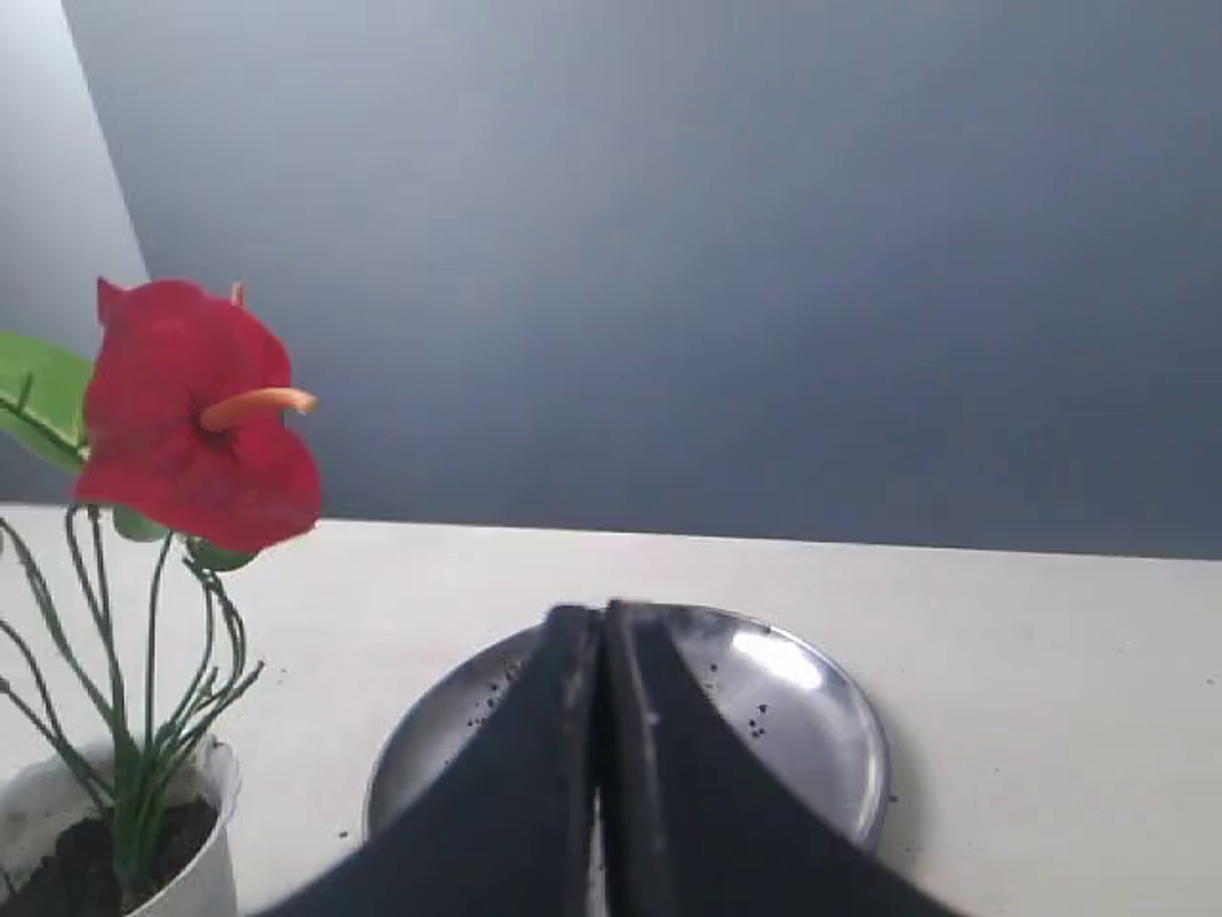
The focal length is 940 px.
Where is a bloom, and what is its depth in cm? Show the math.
Pixel: (193, 447)
Edge pixels: (84, 403), (281, 423)
Size in the image = √((281 − 84)² + (423 − 403)²) = 198 px
Physical size ≈ 5.9 cm
Depth = focal length × physical size / size in the image = 940 × 5.9 / 198 = 28.0 cm
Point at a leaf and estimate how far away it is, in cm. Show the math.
Pixel: (44, 381)
Edge pixels: (40, 456), (46, 343)
Size in the image = √((46 − 40)² + (456 − 343)²) = 113 px
Physical size ≈ 4.1 cm
Depth = focal length × physical size / size in the image = 940 × 4.1 / 113 = 34.1 cm
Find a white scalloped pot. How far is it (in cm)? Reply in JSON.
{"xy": [44, 801], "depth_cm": 41.4}
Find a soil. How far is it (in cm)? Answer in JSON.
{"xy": [73, 883], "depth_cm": 40.3}
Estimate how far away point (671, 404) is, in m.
1.011
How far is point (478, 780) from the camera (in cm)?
7.7
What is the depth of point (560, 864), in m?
0.065
